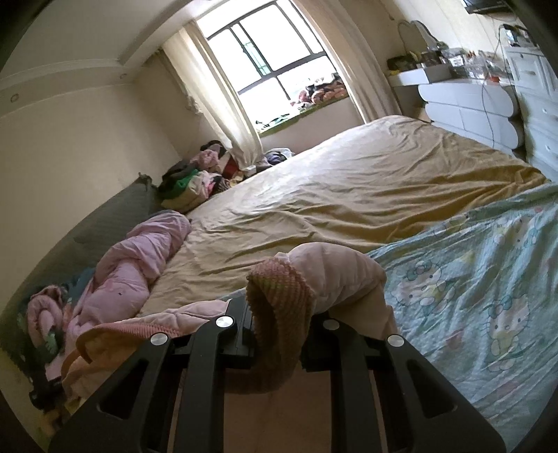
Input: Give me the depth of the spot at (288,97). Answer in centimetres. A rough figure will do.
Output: 271
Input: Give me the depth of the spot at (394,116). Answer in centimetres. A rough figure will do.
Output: 114
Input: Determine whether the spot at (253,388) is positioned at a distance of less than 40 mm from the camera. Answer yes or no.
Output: No
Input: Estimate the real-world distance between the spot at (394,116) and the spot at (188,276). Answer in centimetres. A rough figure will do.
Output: 152
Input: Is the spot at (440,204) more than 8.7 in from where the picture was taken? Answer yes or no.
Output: Yes
